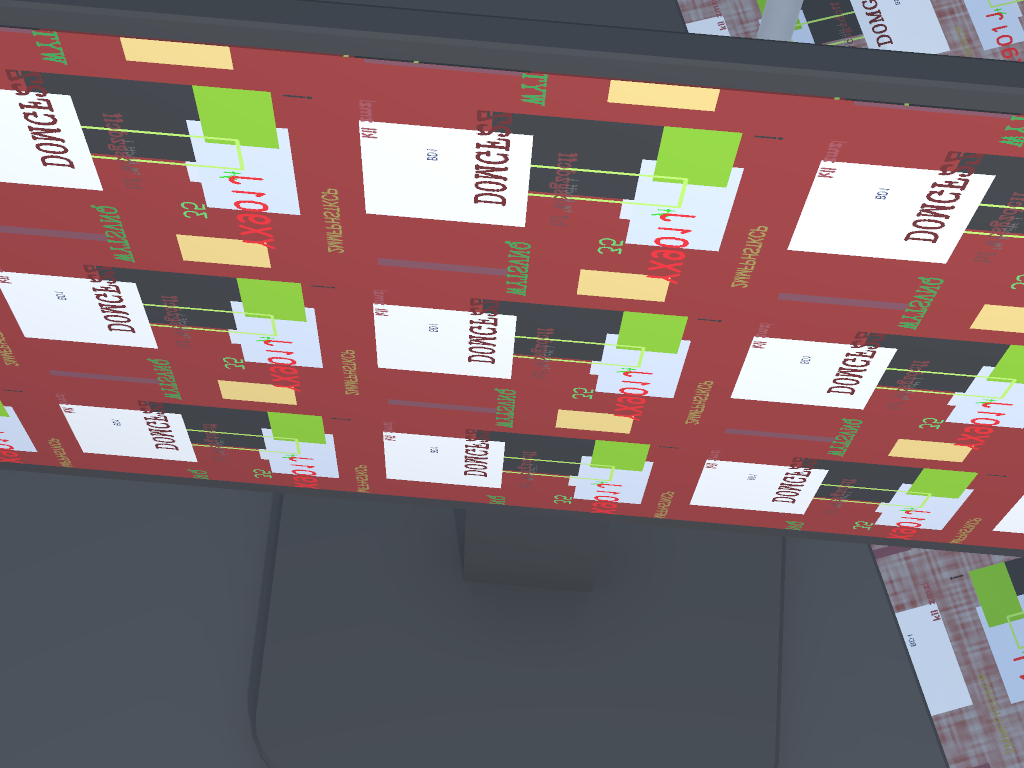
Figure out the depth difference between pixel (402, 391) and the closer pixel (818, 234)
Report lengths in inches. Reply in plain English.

Subtracting the depth of pixel (818, 234) from that of pixel (402, 391) gives 5.0 in.

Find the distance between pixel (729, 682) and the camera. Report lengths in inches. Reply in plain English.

Seen from the camera, pixel (729, 682) lies at a depth of 33.4 in.

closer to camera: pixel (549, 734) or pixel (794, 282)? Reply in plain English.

Of pixel (549, 734) and pixel (794, 282), the camera is closer to pixel (794, 282).

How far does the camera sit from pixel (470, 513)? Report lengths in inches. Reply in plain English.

Relative to the camera, pixel (470, 513) sits at a depth of 30.3 in.

